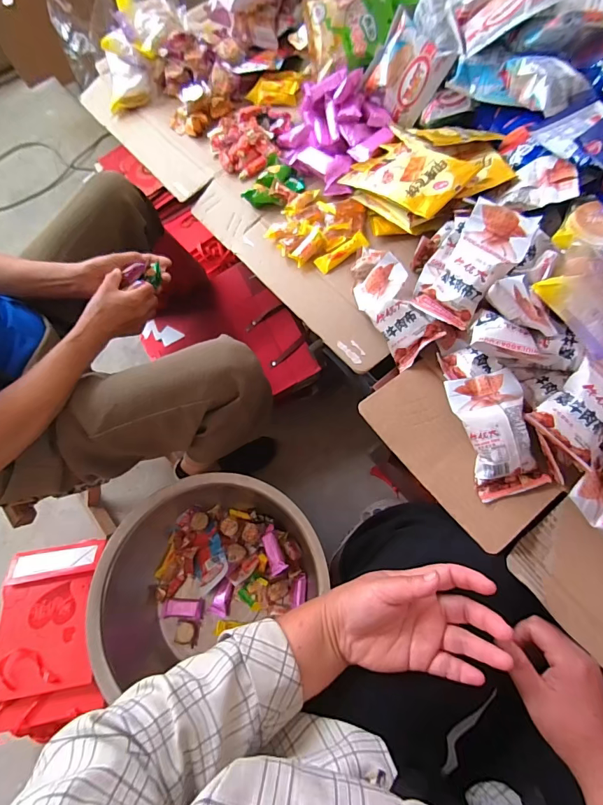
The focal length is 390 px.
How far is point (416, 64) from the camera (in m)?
0.614
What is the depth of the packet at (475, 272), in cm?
46.3
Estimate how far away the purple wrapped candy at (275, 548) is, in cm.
84.4
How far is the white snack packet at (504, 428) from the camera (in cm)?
44.0
